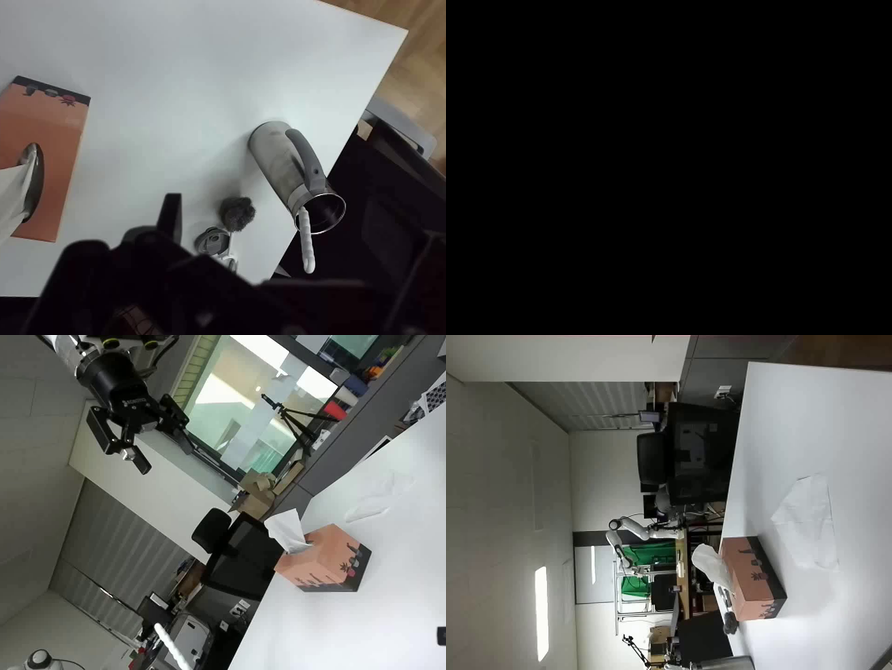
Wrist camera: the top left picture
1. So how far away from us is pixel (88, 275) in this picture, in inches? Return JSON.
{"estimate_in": 3.7}
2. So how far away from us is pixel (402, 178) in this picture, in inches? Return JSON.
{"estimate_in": 36.1}
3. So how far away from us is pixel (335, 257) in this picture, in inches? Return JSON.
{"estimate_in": 37.0}
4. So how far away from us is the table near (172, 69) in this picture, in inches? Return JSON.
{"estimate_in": 23.2}
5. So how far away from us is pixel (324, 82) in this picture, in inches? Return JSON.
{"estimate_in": 26.6}
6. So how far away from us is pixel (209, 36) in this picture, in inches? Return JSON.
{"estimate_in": 22.6}
